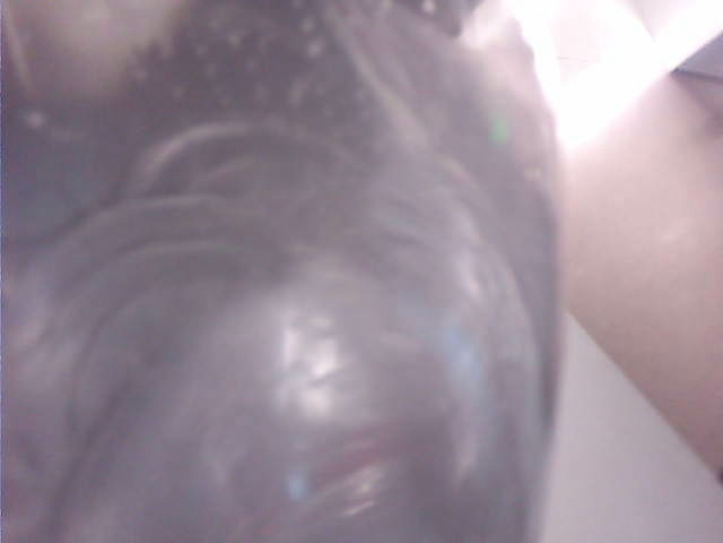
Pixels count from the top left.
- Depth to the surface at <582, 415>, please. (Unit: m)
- 0.308 m
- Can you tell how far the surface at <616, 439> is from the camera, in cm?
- 31.5 cm
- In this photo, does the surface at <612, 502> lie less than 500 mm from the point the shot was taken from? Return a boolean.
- true
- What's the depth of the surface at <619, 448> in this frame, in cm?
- 31.3 cm
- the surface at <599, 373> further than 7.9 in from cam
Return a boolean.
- true
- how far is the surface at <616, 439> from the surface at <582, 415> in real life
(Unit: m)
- 0.030 m
